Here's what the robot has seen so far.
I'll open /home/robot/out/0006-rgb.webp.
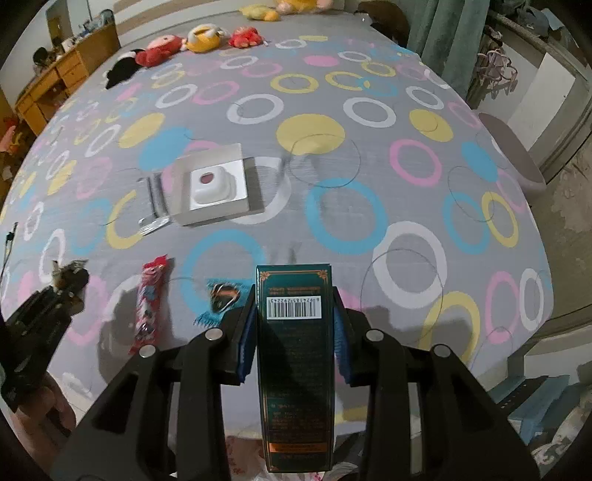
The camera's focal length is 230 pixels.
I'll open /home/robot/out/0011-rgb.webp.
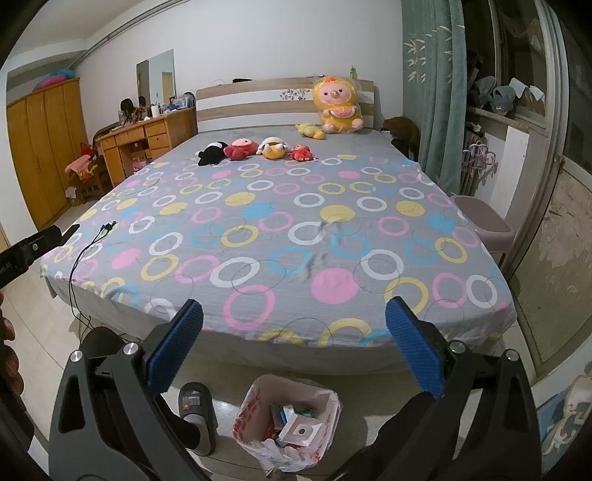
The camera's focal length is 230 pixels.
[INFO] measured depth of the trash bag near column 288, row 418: 51.4 cm
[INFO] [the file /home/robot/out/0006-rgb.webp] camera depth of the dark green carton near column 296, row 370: 8.9 cm
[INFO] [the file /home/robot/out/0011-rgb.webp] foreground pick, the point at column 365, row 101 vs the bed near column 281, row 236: the bed near column 281, row 236
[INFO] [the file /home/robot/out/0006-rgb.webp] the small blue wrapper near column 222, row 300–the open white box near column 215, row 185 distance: 14.2 cm
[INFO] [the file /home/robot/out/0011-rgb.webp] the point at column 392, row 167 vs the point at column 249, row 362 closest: the point at column 249, row 362
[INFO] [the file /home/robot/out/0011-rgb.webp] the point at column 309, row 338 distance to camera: 39.5 cm
